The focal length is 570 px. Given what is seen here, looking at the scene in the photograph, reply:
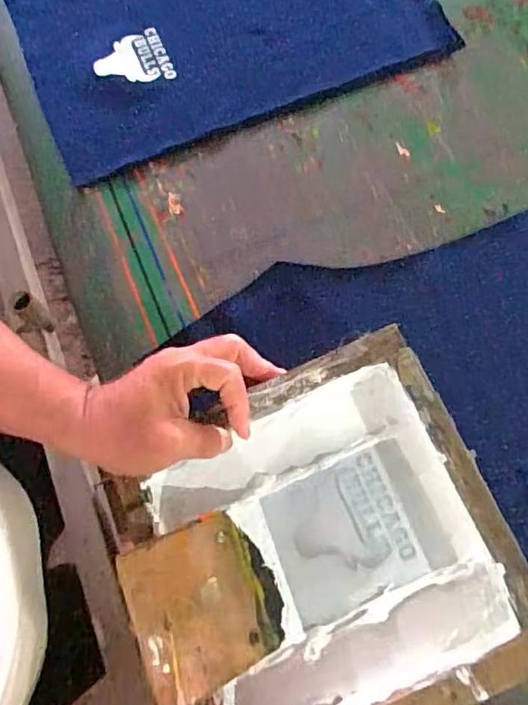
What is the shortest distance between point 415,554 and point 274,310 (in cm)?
23.7

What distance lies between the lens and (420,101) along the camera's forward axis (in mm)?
619

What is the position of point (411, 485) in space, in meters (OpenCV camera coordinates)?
(0.120, 0.101, 0.492)

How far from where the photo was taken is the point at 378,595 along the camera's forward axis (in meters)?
0.484

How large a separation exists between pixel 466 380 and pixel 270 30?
0.457 m

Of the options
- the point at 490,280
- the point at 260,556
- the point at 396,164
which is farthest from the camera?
the point at 396,164

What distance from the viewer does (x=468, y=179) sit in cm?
62.0

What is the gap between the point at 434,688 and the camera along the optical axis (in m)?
0.433

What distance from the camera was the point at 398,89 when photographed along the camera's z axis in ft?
2.020

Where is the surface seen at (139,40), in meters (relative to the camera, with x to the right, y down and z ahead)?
(-0.149, -0.372, 0.626)

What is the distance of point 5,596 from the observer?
40.2 cm

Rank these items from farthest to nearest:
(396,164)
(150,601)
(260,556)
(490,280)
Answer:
(396,164), (490,280), (260,556), (150,601)

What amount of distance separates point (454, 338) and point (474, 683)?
0.871 ft

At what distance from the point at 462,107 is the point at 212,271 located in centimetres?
35.6

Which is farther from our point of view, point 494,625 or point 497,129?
point 497,129

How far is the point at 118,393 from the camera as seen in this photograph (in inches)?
17.16

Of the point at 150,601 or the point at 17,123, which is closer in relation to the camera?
the point at 150,601

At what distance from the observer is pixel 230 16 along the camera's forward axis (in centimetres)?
63.9

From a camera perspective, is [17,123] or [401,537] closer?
[401,537]

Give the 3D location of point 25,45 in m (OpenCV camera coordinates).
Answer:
(-0.291, -0.376, 0.643)

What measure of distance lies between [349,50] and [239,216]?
24.9 centimetres

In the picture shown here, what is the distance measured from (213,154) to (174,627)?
16.86 inches

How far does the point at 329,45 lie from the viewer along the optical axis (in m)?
0.630
